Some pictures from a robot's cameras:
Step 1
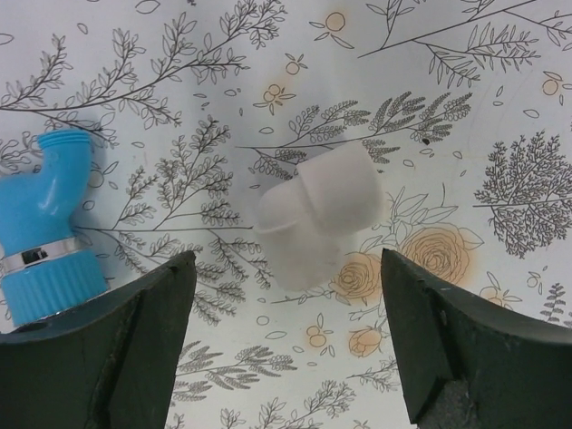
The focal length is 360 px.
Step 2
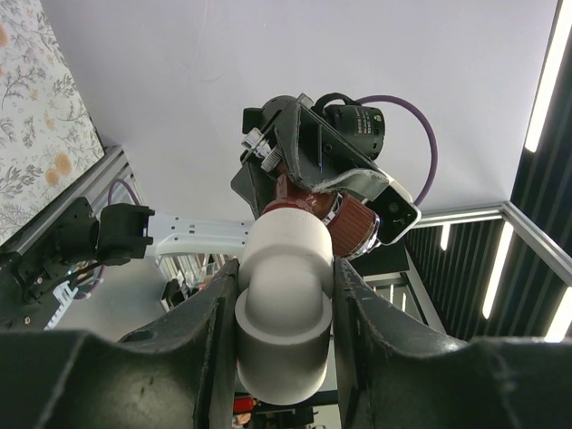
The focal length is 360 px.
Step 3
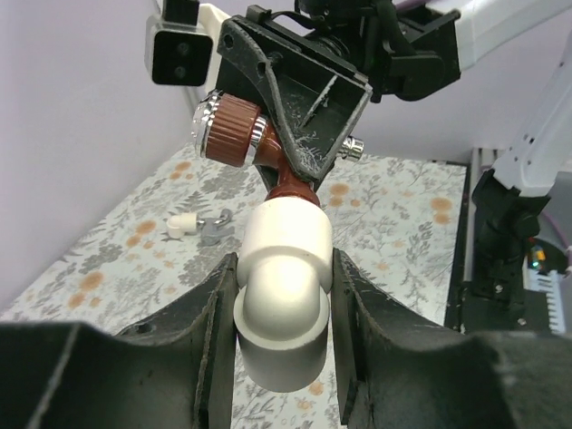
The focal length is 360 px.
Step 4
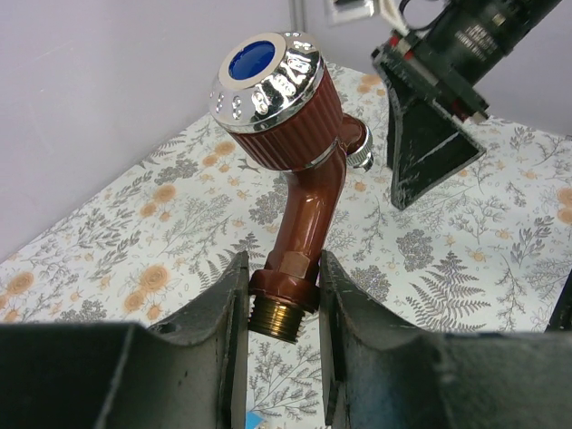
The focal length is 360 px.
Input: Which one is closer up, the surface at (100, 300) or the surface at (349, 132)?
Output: the surface at (349, 132)
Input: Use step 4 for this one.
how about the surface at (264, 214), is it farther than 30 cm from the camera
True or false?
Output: true
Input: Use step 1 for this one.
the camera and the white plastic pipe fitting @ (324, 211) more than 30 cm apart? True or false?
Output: false
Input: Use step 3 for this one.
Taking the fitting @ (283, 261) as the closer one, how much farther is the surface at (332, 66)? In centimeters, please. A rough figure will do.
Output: ~10 cm
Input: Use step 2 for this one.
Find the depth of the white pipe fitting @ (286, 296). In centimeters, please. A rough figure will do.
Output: ~11 cm
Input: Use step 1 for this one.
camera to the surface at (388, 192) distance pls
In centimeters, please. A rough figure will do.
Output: ~18 cm
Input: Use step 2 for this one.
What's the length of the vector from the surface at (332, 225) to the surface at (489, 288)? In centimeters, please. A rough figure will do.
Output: ~364 cm
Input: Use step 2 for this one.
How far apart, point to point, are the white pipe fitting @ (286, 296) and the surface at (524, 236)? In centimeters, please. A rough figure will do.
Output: ~91 cm
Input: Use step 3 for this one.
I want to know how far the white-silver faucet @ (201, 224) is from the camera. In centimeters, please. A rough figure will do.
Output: ~69 cm
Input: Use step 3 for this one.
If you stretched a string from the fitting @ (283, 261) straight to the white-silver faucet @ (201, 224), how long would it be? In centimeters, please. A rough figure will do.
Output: ~59 cm
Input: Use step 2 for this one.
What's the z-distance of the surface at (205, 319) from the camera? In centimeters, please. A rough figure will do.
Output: ~8 cm
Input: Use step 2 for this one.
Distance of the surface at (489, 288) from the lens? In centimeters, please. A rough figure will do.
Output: ~326 cm
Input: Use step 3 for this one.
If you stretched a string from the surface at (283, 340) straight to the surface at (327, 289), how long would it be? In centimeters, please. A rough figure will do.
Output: ~3 cm
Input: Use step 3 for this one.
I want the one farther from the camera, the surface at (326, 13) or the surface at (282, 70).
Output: the surface at (326, 13)
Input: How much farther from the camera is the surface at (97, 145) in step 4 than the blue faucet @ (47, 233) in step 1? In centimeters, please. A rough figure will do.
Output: 48 cm
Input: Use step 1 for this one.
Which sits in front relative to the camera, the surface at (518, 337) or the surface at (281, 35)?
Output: the surface at (518, 337)
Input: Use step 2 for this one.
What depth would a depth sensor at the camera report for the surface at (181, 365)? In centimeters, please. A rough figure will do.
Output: ~6 cm
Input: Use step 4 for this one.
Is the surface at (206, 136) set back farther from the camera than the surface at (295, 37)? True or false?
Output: true
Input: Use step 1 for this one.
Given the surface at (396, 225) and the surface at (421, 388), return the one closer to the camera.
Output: the surface at (421, 388)
